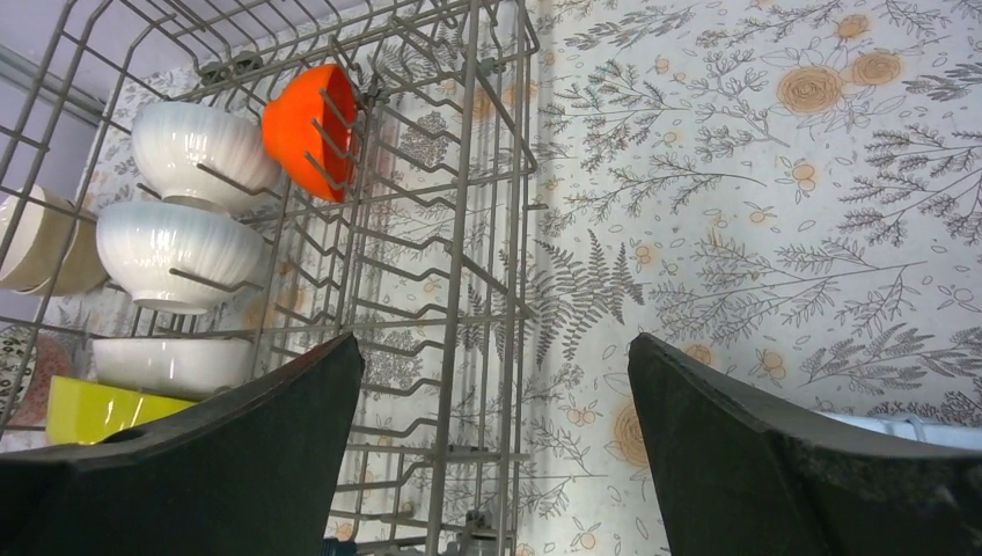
Prompt: Is the orange bowl located at <291, 136>'s width under 3 cm?
Response: No.

Prompt: What's the range from the camera to the white bowl located at <154, 236>? (in centimeters)
Response: 35 cm.

Prompt: For the log: distance between the yellow-green bowl located at <93, 410> and the orange bowl located at <291, 136>? (in centimeters)
Response: 23 cm.

